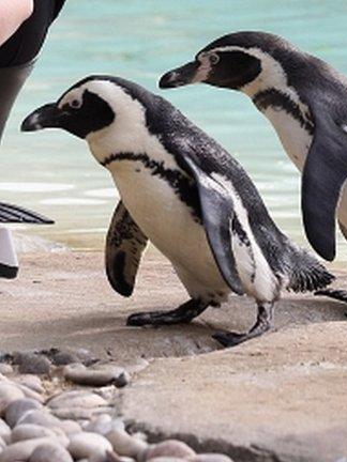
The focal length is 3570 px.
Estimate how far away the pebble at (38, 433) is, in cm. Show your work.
Opposite edges: (11, 435), (65, 435)
True size ≈ 10.2 cm
Size in pixels = 65 - 11 = 54 px
Distance from the camera = focal length × true size / size in pixels = 3570 × 10.2 / 54 = 674.3 cm
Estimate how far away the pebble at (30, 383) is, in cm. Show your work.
Opposite edges: (13, 378), (43, 385)
True size ≈ 6.6 cm
Size in pixels = √((43 - 13)² + (385 - 378)²) = 31 px
Distance from the camera = focal length × true size / size in pixels = 3570 × 6.6 / 31 = 760.1 cm
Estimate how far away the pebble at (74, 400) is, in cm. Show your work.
Opposite edges: (47, 402), (109, 402)
True size ≈ 12.6 cm
Size in pixels = 109 - 47 = 62 px
Distance from the camera = focal length × true size / size in pixels = 3570 × 12.6 / 62 = 725.5 cm
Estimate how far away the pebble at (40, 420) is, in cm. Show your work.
Opposite edges: (16, 423), (64, 431)
True size ≈ 9.2 cm
Size in pixels = √((64 - 16)² + (431 - 423)²) = 49 px
Distance from the camera = focal length × true size / size in pixels = 3570 × 9.2 / 49 = 670.3 cm
